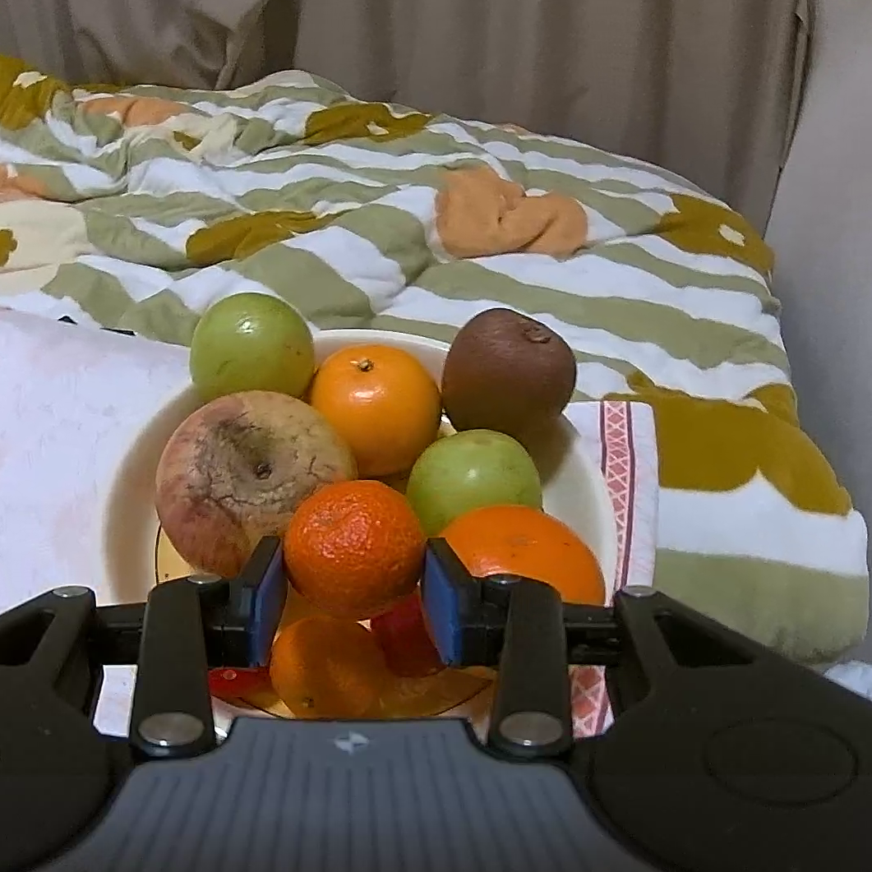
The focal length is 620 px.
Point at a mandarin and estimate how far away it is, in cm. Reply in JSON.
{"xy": [355, 546], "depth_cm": 13.1}
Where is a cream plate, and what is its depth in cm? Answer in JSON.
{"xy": [127, 493], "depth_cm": 23.6}
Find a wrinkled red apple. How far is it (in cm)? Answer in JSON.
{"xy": [251, 477], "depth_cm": 19.8}
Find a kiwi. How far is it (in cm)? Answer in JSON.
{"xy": [507, 371], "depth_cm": 22.9}
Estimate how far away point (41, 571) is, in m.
0.24
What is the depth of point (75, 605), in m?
0.09
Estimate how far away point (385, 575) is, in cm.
13.1
